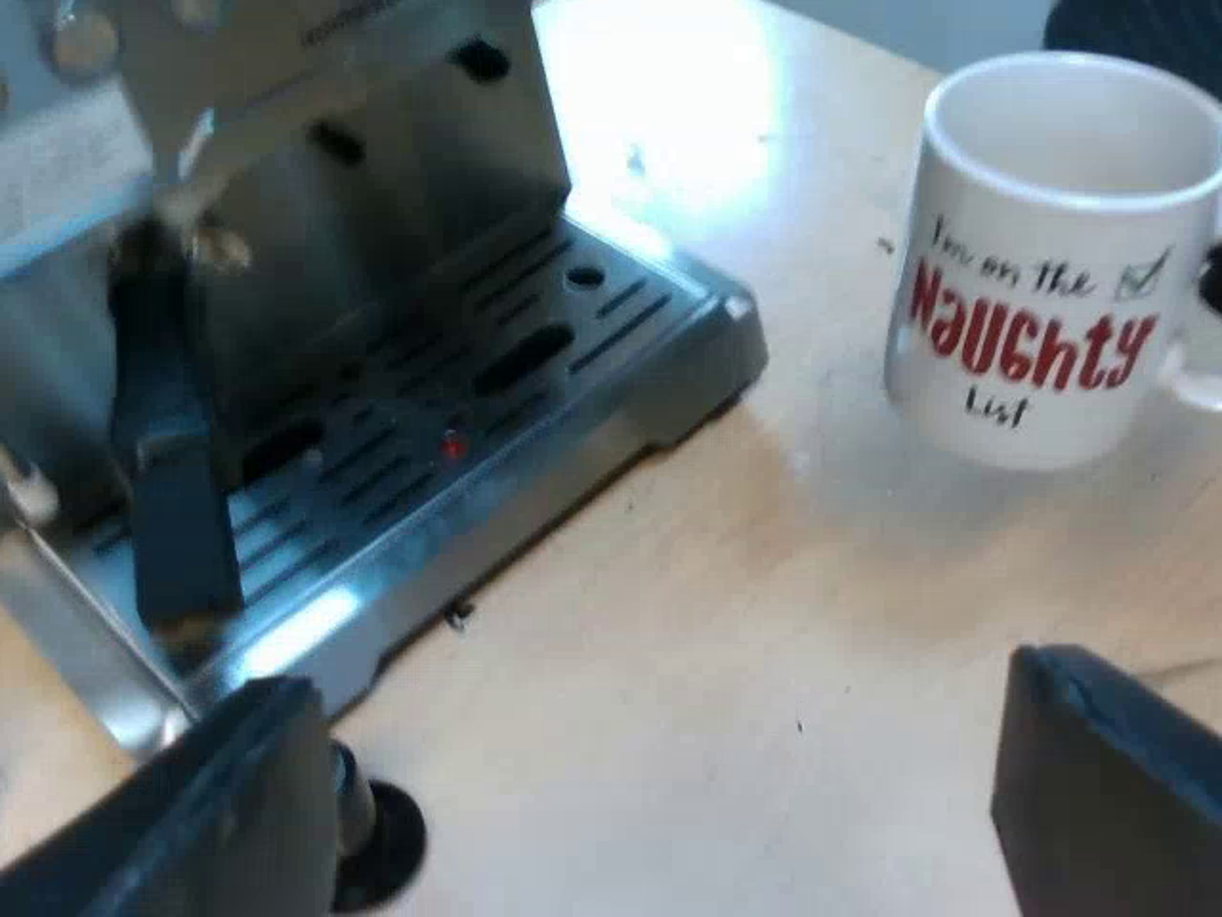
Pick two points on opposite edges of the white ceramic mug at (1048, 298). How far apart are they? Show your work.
Real span ≈ 12.3 cm
Edges: (1019, 469), (1090, 55)
Apparent span = √((1090 - 1019)² + (469 - 55)²) = 420 px
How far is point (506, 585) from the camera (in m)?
0.494
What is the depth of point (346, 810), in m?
0.371
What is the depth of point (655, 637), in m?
0.475
